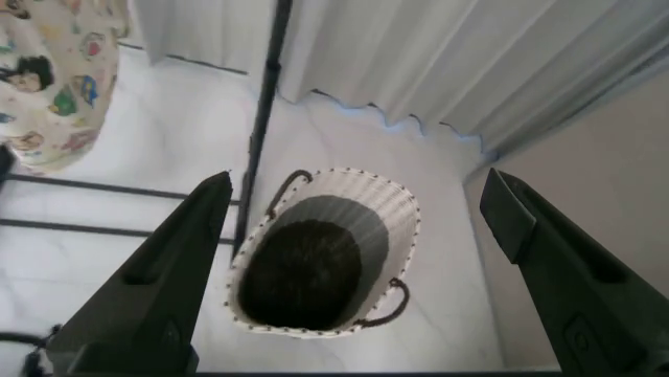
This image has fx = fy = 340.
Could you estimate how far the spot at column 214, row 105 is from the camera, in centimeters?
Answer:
The camera is 129.1cm from the spot at column 214, row 105.
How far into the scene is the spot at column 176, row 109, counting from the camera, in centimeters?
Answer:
It's about 123.8cm away.
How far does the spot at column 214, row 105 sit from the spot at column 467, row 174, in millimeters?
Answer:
~1128mm
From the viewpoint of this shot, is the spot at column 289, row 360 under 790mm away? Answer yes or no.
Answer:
No
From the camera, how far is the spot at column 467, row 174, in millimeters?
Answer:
1543mm.
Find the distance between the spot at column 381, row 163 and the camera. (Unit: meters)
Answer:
It's roughly 1.420m from the lens.
